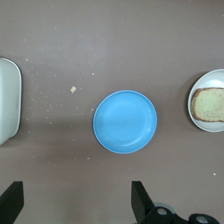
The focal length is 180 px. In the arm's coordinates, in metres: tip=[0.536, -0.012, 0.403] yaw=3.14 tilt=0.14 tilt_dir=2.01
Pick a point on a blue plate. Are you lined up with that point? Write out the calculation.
Blue plate: pixel (124, 121)
Going straight down, the gripper lands at: (78, 107)
Gap right in the picture ≈ 0.146 m
Gap up in the picture ≈ -0.048 m
Picture right, in the arm's axes = (cos(yaw), sin(yaw)) = (cos(3.14), sin(3.14)) = (-1.000, 0.002)
Picture up, in the arm's axes = (-sin(yaw), cos(yaw)) = (-0.002, -1.000)
Move = gap right · picture right + gap up · picture up = 0.146 · (-1.000, 0.002) + (-0.048) · (-0.002, -1.000) = (-0.146, 0.048) m
Goal = tip + move = (0.536, -0.012) + (-0.146, 0.048) = (0.390, 0.036) m
Length of the move = √((-0.146)² + 0.048²) = 0.154 m
Lined up (within 0.02 m)? 0.154 ≥ 0.02, so no
